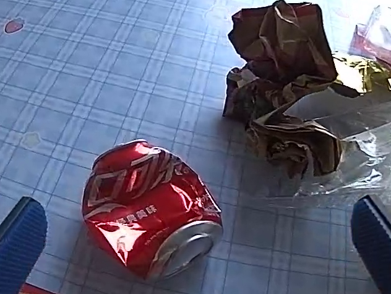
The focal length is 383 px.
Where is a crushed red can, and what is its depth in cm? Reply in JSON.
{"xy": [151, 208], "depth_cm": 27.6}
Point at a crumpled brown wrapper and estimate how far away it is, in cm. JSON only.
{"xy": [280, 81], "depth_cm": 33.3}
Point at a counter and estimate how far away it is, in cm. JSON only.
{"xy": [76, 19], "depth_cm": 44.9}
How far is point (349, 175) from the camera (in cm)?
26.0
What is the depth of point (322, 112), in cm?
37.9
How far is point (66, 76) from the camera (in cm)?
38.6
